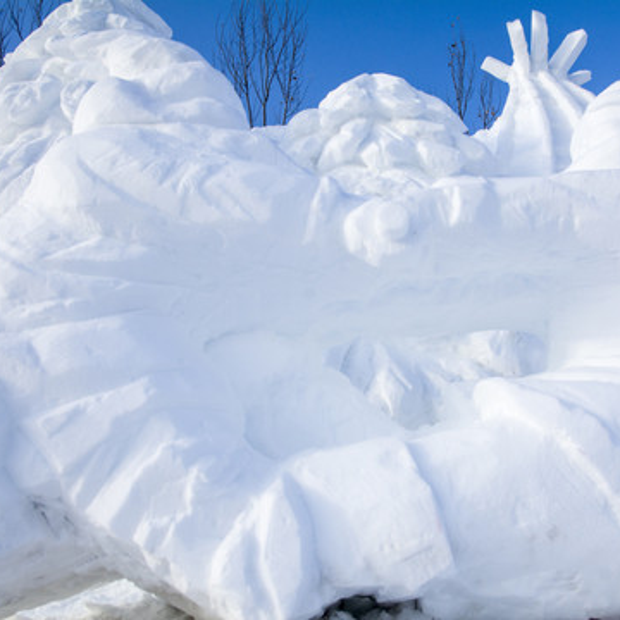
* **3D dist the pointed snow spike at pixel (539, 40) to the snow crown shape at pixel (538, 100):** 1.1 ft
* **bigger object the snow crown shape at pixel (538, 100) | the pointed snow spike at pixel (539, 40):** The snow crown shape
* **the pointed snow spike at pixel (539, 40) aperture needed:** 0.2 ft
